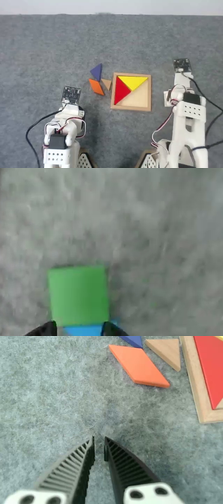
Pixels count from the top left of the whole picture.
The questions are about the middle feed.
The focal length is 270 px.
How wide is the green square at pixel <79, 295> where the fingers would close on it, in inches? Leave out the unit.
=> 1.4
